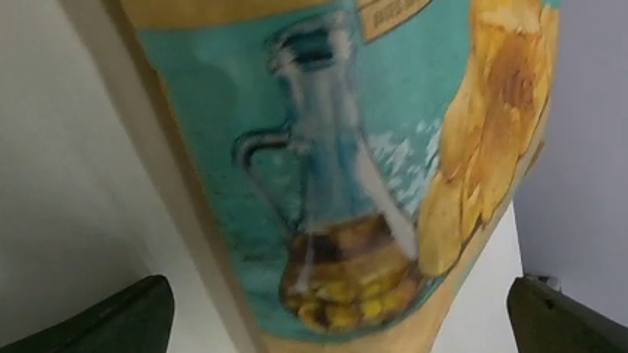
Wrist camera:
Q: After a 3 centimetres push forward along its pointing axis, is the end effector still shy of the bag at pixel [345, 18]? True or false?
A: false
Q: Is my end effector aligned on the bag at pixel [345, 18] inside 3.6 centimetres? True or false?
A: false
